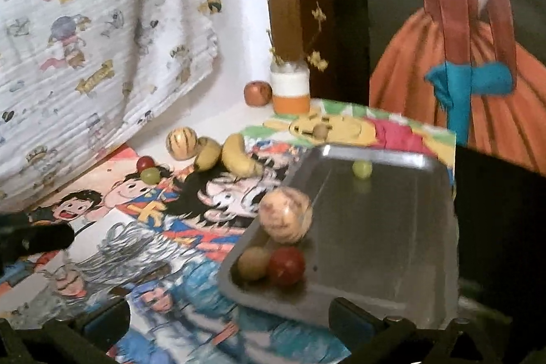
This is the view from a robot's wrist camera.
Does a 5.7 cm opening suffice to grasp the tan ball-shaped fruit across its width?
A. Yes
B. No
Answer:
A
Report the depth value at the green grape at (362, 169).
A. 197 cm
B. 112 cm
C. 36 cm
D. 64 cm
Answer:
C
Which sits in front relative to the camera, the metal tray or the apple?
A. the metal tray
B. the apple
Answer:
A
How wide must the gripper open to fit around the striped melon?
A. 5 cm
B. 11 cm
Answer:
A
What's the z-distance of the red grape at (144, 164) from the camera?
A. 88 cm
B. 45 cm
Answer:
B
